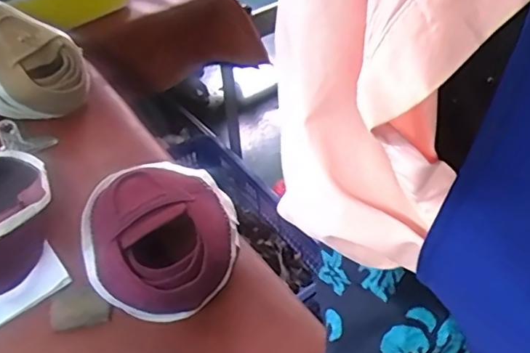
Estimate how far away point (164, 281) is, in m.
0.632
